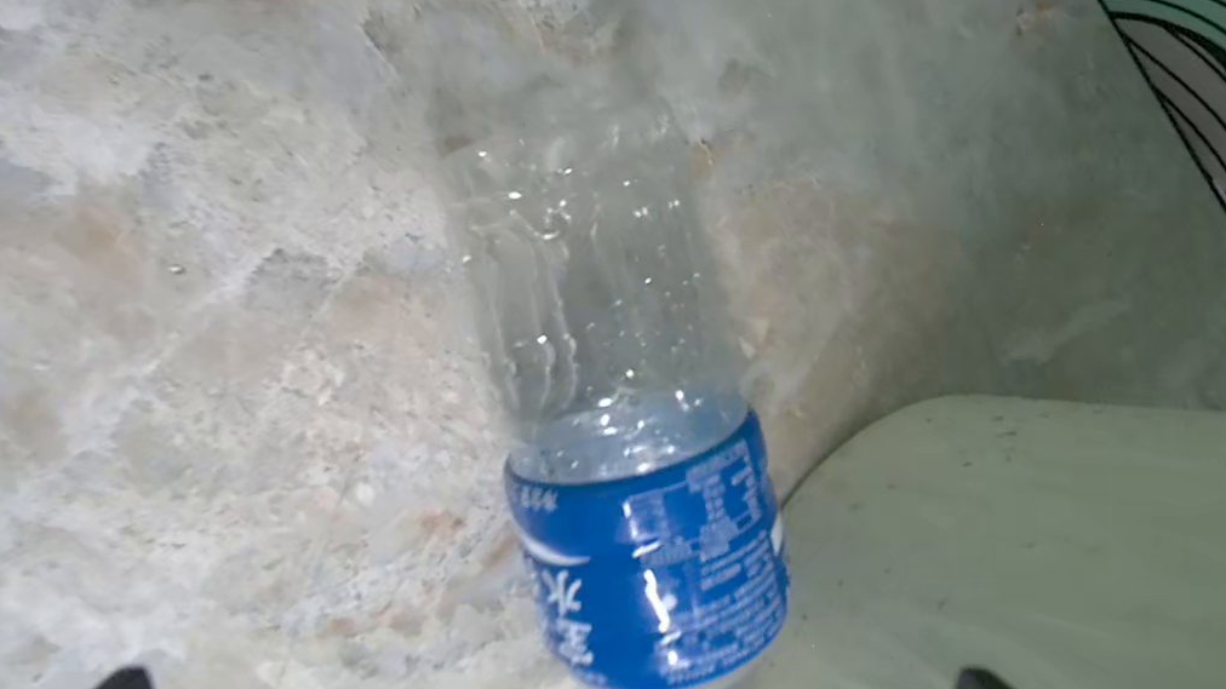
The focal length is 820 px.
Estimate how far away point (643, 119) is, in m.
0.246
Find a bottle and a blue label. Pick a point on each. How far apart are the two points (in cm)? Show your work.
Bottle: at (637, 484), depth ≈ 17.3 cm
Blue label: at (654, 561), depth ≈ 17.2 cm
Difference in the image plane ≈ 1.5 cm
Depth difference = 17.3 − 17.2 = 0.1 cm
Distance = √(difference in the image plane² + depth difference²) = √(1.5² + 0.1²) = 1.5 cm
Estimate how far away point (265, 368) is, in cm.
20.1
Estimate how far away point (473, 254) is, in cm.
22.4
